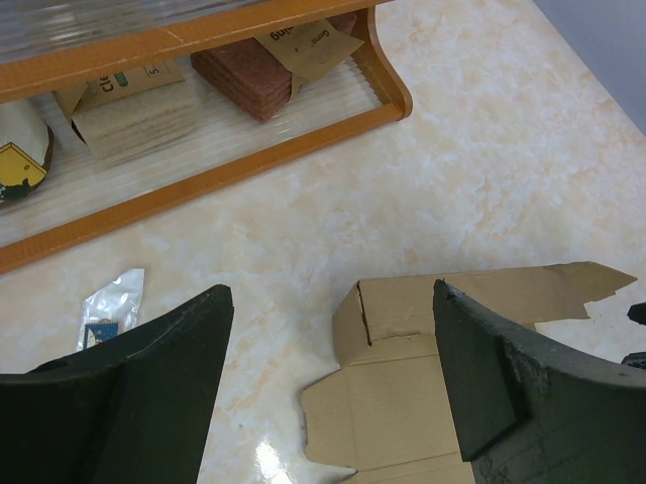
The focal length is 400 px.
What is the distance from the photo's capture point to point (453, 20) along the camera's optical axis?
55.6 centimetres

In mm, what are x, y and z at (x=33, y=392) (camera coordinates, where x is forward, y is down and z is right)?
(52, 20, -39)

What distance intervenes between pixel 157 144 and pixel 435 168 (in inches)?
12.07

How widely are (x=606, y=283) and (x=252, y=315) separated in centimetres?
34.6

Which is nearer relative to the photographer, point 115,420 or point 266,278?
point 115,420

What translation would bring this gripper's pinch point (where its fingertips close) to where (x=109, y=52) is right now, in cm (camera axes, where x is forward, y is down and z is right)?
(9.9, -14.0, -14.0)

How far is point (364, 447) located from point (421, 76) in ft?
1.442

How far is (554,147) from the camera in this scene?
51.9 cm

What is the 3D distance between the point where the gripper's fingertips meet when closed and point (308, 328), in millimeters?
239

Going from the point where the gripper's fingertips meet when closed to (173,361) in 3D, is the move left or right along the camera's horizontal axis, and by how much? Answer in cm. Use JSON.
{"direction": "left", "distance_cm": 3.9}

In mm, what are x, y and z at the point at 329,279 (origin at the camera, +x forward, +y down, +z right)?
(399, 37, 1)

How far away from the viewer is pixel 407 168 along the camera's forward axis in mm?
460

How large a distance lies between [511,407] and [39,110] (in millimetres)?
459

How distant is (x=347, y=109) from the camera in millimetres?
463

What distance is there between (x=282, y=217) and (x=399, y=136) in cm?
17.8

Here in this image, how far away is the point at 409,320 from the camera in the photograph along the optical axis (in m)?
0.302

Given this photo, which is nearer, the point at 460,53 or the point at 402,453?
the point at 402,453

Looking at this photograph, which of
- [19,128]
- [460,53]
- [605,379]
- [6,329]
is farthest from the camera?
[460,53]

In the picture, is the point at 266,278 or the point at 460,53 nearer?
the point at 266,278

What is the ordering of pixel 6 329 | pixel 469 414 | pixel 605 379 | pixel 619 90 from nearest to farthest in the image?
pixel 605 379
pixel 469 414
pixel 6 329
pixel 619 90

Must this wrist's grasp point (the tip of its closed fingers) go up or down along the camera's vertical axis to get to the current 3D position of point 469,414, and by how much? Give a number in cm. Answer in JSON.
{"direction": "down", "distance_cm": 2.8}

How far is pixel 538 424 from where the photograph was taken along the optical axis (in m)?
0.072

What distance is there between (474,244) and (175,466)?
1.344 ft

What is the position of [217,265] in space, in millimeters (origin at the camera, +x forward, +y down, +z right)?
(380, 22, -106)

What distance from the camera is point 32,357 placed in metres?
0.324

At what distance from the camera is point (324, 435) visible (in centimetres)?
34.6

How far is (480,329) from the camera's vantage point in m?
0.099
